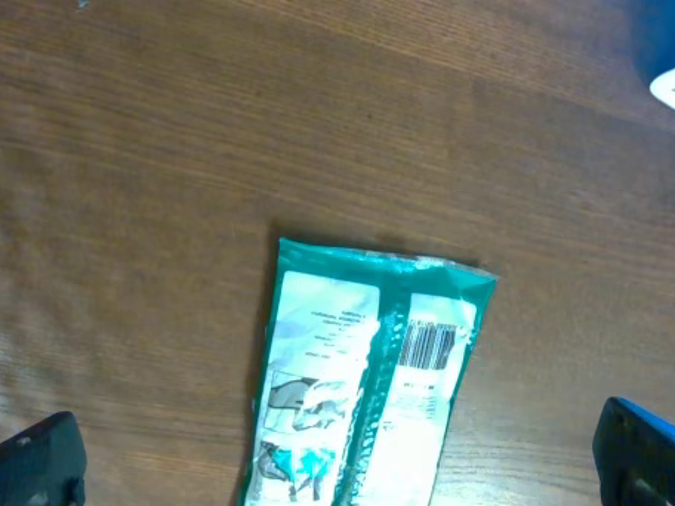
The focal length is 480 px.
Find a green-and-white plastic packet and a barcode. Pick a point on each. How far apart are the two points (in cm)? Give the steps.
Green-and-white plastic packet: at (378, 312), depth ≈ 29.6 cm
Barcode: at (431, 338), depth ≈ 30.7 cm
Offset across the image ≈ 3.9 cm
Depth offset = 30.7 - 29.6 = 1.1 cm
Distance = √(offset across the image² + depth offset²) = √(3.9² + 1.1²) = 4.1 cm
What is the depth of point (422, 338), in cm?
30.5
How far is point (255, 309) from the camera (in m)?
0.305
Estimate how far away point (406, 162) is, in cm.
30.1
